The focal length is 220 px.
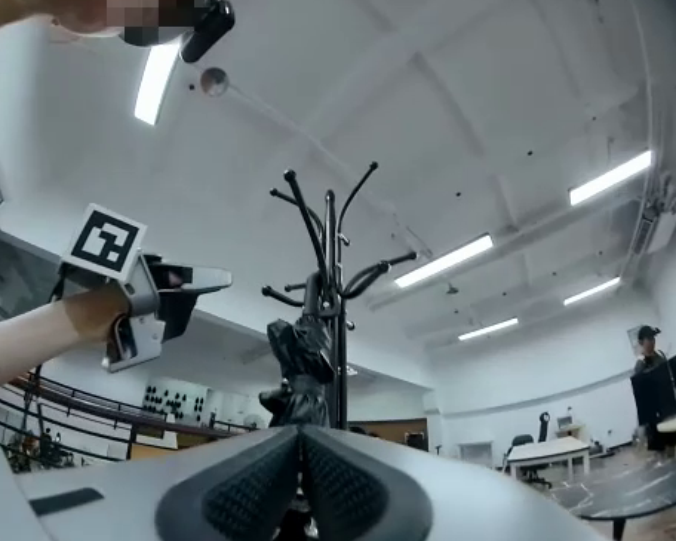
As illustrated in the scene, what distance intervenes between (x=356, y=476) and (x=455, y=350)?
262.43 inches

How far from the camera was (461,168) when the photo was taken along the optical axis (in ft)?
8.698

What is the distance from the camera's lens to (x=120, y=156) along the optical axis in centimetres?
199.4

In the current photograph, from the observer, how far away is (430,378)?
17.971 ft

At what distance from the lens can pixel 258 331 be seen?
8.822ft

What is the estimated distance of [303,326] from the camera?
327mm

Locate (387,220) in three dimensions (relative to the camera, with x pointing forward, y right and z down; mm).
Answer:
(3282, 718, -730)

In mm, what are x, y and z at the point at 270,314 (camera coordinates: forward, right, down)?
(2971, -935, 610)

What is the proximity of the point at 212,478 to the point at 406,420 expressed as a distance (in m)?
6.444

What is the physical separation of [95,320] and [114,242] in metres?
0.082

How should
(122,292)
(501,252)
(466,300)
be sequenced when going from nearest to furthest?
(122,292) → (501,252) → (466,300)

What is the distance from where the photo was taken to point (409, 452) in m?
0.068

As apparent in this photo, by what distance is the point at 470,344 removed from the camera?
5428 mm

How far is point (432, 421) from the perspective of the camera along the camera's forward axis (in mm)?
4732

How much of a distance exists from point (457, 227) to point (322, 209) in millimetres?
2002

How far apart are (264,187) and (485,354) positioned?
610.2 centimetres

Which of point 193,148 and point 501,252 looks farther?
point 501,252

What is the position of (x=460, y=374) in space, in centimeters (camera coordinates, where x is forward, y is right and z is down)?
(512.1, 322.6, 251.2)

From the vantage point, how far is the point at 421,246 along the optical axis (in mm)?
2734

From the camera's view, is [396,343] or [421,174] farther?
[396,343]

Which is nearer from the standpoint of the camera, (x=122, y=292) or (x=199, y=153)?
(x=122, y=292)

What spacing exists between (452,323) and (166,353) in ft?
23.315

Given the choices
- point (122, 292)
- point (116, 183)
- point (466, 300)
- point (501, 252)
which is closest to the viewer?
point (122, 292)
